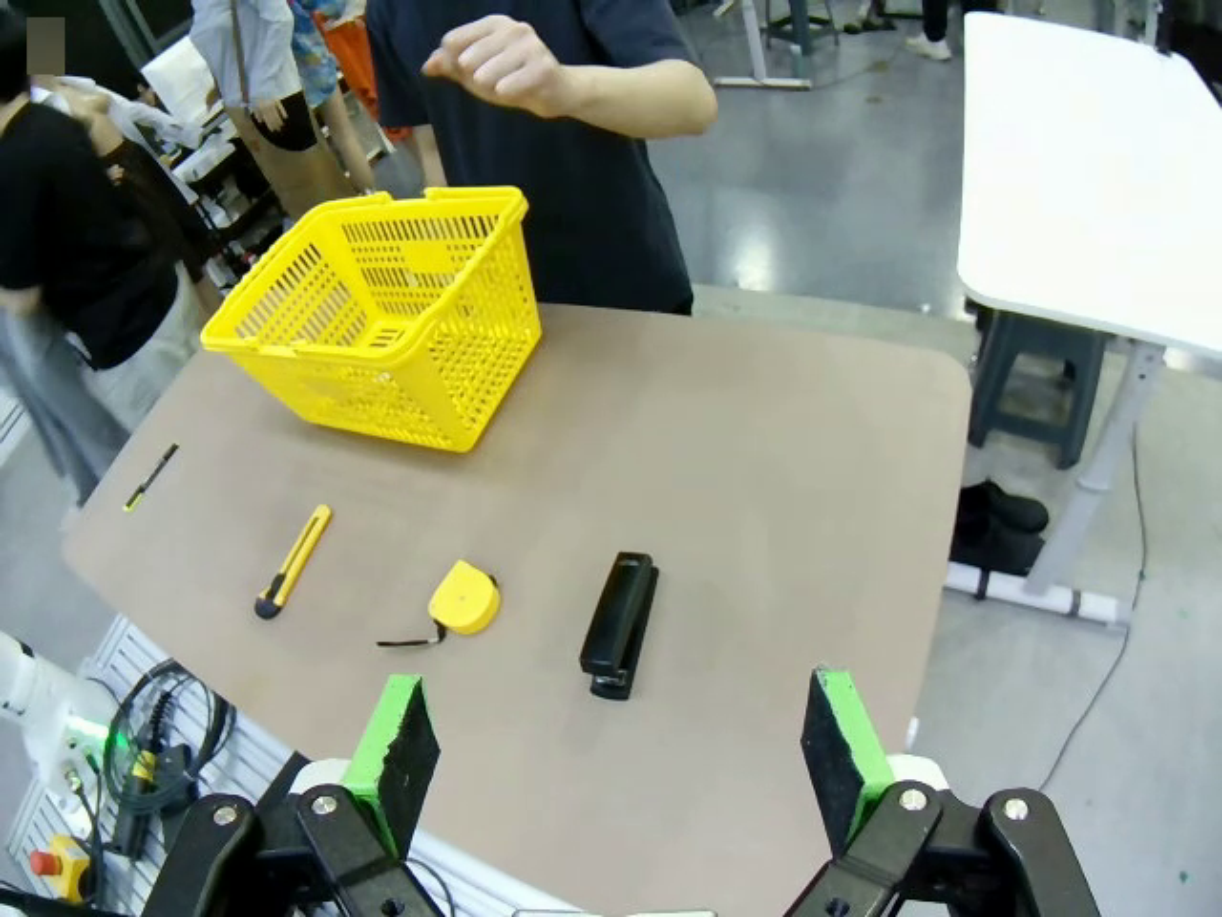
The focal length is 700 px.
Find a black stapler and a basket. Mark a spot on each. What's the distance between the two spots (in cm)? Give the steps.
Black stapler: pixel (621, 616), depth ~ 53.3 cm
Basket: pixel (316, 319), depth ~ 83.4 cm
Difference in the image plane ~ 50.2 cm
Depth difference = 83.4 - 53.3 = 30.1 cm
Distance = sqrt(difference in the image plane**2 + depth difference**2) = sqrt(50.2**2 + 30.1**2) = 58.5 cm
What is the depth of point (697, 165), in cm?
269.9
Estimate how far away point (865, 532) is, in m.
0.568
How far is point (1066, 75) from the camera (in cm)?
98.6
